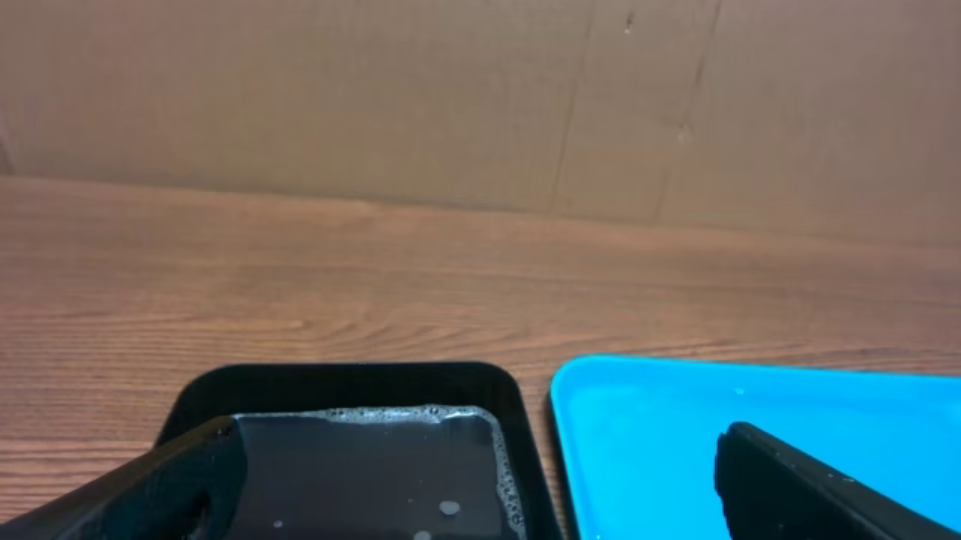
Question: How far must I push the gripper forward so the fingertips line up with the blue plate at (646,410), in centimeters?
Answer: 19.4

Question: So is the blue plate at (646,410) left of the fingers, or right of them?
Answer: right

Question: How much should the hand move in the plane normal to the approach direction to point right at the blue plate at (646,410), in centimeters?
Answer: 11.6 right, 16.7 down

